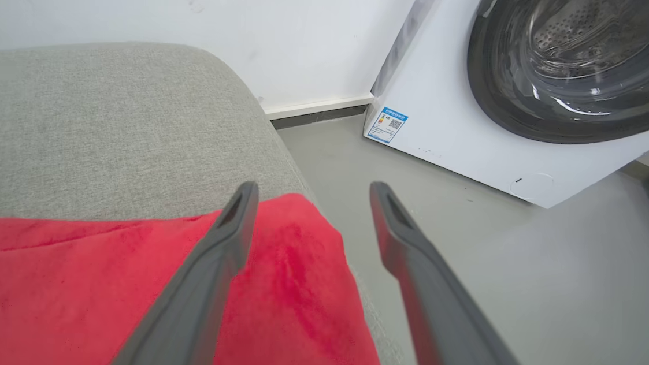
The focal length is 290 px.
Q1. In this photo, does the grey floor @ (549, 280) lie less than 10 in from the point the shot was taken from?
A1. no

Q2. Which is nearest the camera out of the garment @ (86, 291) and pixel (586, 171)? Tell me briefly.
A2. That would be the garment @ (86, 291).

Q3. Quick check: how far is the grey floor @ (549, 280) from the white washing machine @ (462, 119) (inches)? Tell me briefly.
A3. Around 17.5 in, point to point.

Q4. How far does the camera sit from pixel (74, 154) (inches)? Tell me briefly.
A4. Its depth is about 7.4 in.

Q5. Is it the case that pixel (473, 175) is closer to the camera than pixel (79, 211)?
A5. no

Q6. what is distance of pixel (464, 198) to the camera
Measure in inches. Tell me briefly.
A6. Around 30.6 in.

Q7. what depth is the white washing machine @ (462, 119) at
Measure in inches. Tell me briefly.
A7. The white washing machine @ (462, 119) sits about 28.6 in away.

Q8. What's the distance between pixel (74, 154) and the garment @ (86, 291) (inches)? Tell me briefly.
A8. My estimate is 4.5 in.

